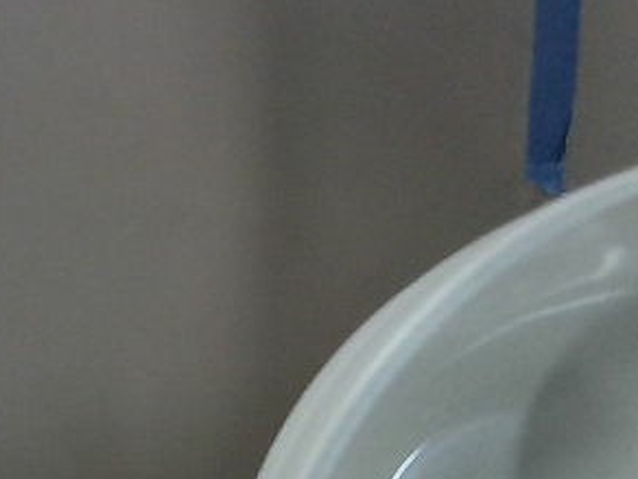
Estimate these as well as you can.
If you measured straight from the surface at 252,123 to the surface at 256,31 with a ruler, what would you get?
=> 1.7 centimeters
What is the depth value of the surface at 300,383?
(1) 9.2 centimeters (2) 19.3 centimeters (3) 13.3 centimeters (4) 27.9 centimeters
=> (2) 19.3 centimeters
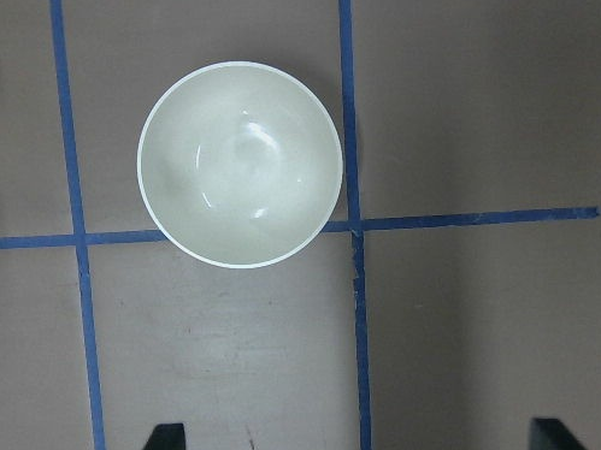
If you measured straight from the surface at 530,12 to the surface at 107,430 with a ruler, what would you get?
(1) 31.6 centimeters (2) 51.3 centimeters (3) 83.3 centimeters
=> (2) 51.3 centimeters
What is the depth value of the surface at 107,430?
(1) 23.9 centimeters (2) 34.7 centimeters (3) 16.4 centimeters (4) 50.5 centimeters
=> (4) 50.5 centimeters
